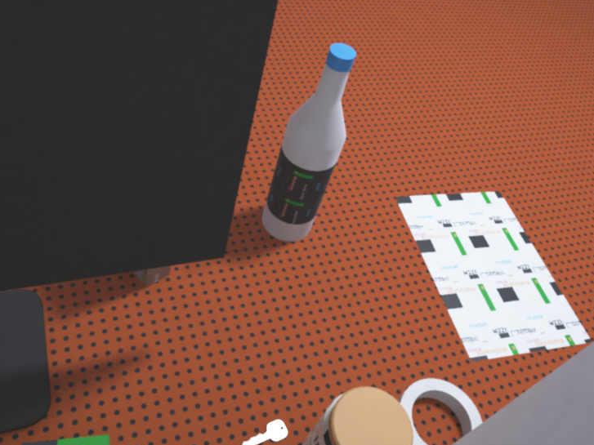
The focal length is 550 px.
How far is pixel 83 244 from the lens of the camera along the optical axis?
19.64 inches

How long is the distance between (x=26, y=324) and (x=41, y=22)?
42.3 cm

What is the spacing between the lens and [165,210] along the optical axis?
0.50 m

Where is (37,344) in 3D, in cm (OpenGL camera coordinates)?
(-29.6, -13.9, -62.5)

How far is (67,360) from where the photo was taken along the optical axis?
63.1 cm

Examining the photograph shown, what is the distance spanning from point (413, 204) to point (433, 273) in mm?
138

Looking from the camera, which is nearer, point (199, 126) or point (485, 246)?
point (199, 126)

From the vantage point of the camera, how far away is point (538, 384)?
0.36 metres

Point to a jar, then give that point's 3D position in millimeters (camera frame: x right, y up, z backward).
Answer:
(359, 433), at (59, -200, -521)

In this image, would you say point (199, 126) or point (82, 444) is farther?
point (82, 444)

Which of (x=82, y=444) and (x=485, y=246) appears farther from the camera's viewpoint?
(x=485, y=246)

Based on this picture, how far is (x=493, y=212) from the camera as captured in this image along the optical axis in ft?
3.13

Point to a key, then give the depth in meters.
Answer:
(270, 433), 0.628 meters

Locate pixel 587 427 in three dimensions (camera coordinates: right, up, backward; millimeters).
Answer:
(118, -83, -225)

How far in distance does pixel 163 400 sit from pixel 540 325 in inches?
21.63

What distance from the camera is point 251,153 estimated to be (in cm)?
91.2

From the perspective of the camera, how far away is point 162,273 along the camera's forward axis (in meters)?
0.71

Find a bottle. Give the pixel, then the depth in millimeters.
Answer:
[309,152], 678 millimeters

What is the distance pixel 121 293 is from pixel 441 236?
0.50m

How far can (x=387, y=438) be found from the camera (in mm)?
524
